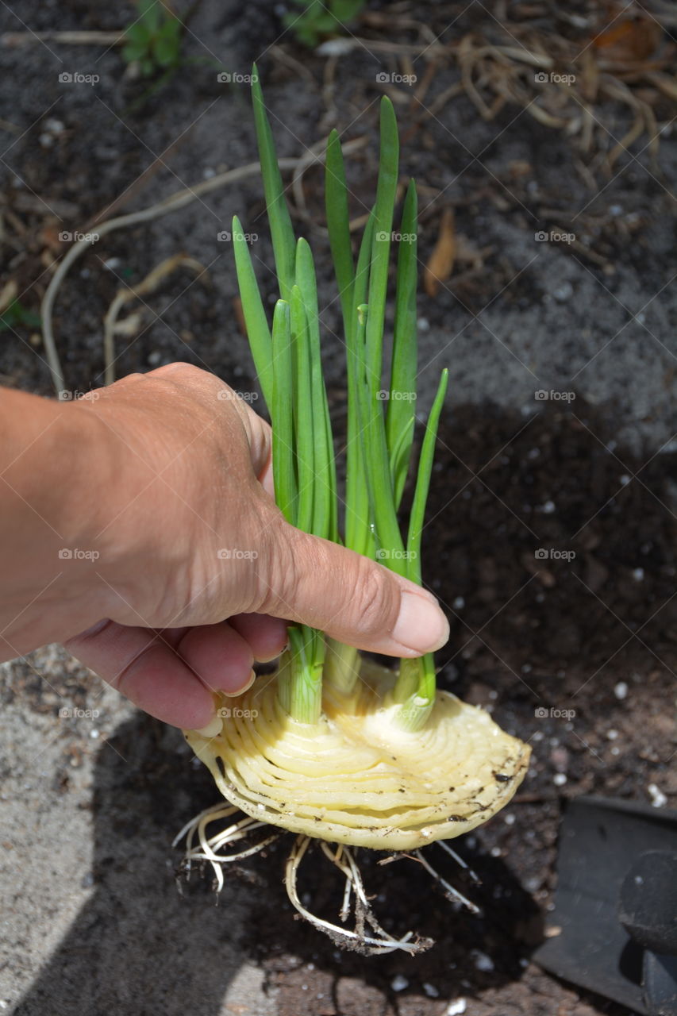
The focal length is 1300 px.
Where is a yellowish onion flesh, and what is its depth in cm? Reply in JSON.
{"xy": [363, 764], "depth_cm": 37.5}
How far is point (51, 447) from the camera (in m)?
0.285
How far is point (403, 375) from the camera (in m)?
0.367
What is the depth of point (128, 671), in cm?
37.4
